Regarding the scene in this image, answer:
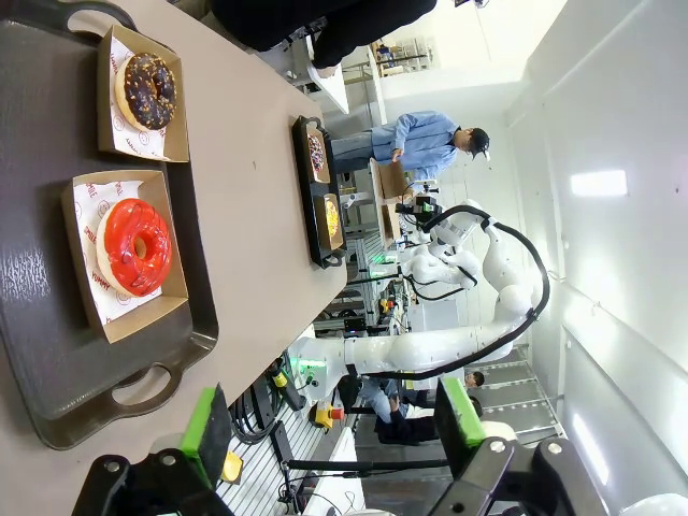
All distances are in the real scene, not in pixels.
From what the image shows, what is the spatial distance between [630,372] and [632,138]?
1680 millimetres

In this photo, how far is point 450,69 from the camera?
4.04m

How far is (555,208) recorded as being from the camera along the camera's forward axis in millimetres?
3641

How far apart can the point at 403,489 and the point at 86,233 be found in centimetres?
367.3

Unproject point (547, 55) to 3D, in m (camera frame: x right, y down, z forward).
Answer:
(1.968, -1.994, 3.002)

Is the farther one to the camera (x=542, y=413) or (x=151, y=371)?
(x=542, y=413)

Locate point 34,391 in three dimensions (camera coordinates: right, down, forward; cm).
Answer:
(-24.5, 10.3, 22.7)

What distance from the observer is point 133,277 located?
325 mm

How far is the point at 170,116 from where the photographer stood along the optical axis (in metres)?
0.40

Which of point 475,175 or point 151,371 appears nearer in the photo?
point 151,371

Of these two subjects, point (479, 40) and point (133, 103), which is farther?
point (479, 40)

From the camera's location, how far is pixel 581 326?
3256 millimetres

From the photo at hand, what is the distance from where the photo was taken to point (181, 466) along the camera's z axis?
0.274 ft

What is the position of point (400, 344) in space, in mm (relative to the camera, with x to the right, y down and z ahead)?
(166, 235, 1098)

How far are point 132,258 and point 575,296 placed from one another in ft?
12.90

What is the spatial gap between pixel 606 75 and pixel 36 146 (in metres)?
3.07

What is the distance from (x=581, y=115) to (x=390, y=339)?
2817 millimetres

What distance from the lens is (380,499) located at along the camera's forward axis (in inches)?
123.09

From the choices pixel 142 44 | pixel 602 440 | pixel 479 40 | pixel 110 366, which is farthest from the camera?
pixel 479 40

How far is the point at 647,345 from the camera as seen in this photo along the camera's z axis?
2.03m

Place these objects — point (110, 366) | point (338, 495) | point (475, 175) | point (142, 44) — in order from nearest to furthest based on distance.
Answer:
1. point (110, 366)
2. point (142, 44)
3. point (338, 495)
4. point (475, 175)

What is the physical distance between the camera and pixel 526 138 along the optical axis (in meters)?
4.08

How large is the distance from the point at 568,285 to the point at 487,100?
2335mm
